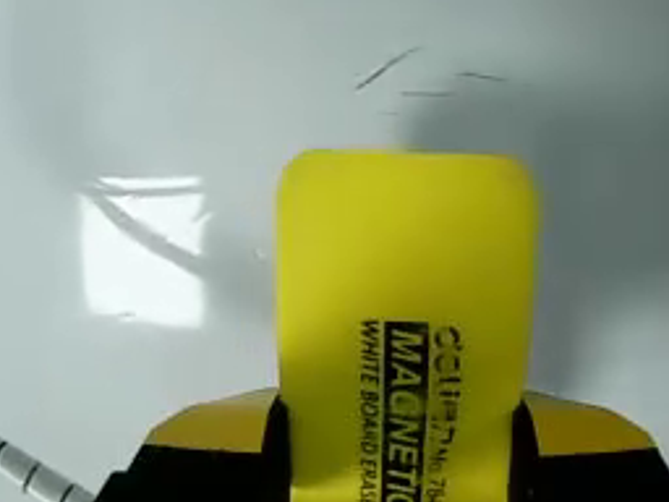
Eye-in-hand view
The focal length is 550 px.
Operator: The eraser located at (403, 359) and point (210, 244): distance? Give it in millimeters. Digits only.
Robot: 101
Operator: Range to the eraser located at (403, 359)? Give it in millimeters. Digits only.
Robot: 93
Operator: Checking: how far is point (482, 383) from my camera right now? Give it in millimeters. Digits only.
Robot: 92
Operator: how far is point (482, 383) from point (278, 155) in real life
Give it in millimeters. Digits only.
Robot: 102
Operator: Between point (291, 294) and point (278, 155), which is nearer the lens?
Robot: point (291, 294)
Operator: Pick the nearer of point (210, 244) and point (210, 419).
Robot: point (210, 419)
